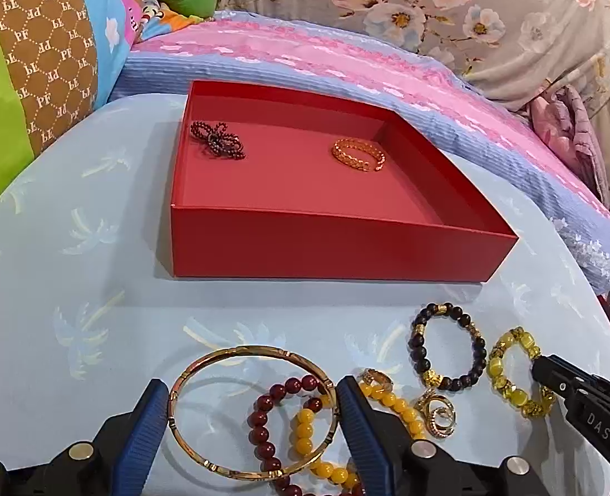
Input: What's the depth to the spot at (262, 177)? Tell me briefly.
Output: 11.2 inches.
Input: What's the depth to the spot at (380, 358)? Tell me briefly.
Output: 7.2 inches.
Input: What's the depth to the spot at (415, 411)? Tell me briefly.
Output: 6.3 inches.
Input: What's the depth to the spot at (395, 234)? Tell me briefly.
Output: 7.6 inches.
